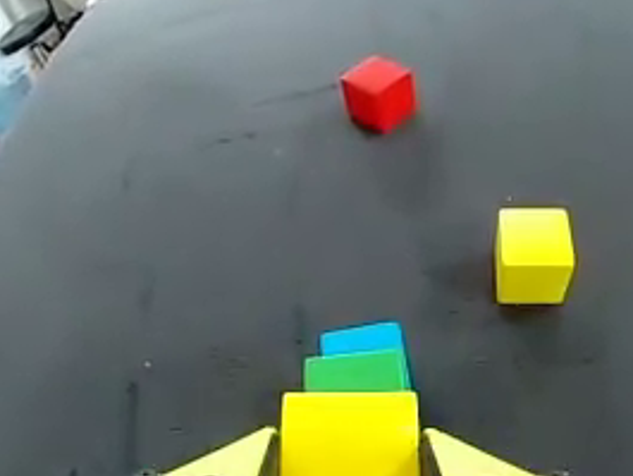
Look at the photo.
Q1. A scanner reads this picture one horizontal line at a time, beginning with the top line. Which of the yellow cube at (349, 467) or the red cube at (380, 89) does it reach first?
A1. the red cube

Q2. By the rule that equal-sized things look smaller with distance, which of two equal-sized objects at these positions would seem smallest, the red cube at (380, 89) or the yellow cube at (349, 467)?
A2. the red cube

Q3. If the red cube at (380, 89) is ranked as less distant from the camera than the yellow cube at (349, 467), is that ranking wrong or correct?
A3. wrong

